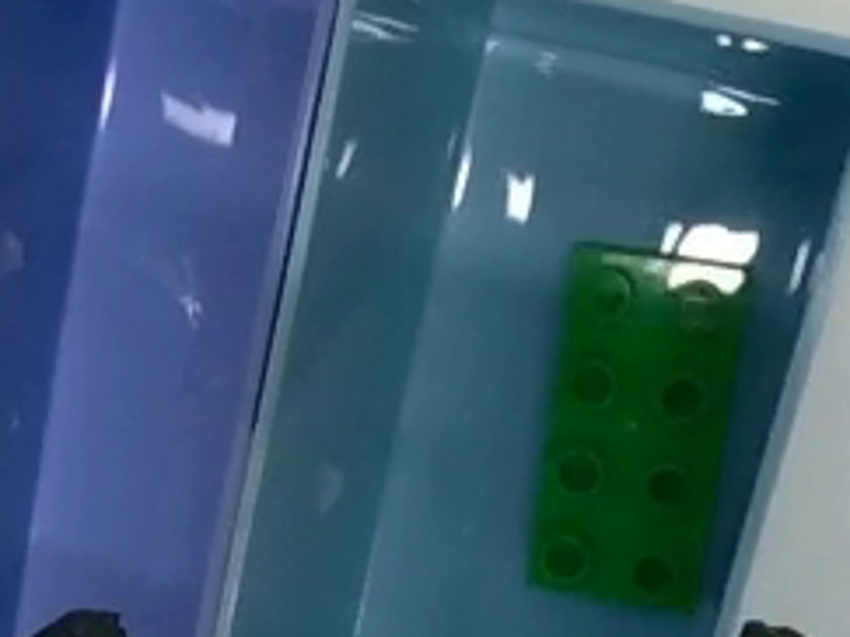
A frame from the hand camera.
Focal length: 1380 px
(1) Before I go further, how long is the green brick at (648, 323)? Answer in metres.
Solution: 0.063 metres
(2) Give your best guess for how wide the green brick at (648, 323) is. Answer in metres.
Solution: 0.031 metres
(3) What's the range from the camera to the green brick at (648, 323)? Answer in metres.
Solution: 0.242 metres
